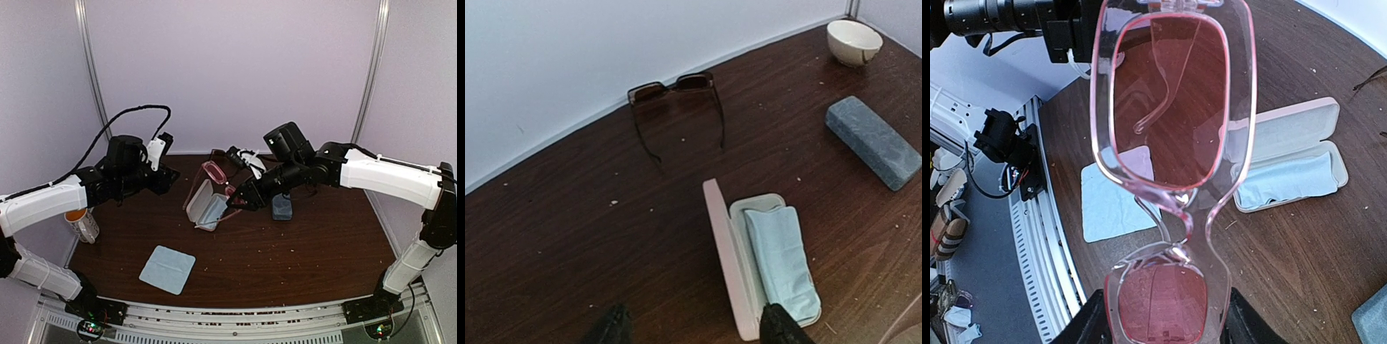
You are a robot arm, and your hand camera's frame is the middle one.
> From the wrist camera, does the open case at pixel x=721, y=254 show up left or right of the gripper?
That's right.
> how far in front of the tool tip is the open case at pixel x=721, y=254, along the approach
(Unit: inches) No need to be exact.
5 inches in the pointing direction.
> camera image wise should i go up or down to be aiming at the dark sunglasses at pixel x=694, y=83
Up, in its own frame.
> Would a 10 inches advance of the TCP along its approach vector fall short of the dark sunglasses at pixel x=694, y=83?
Yes
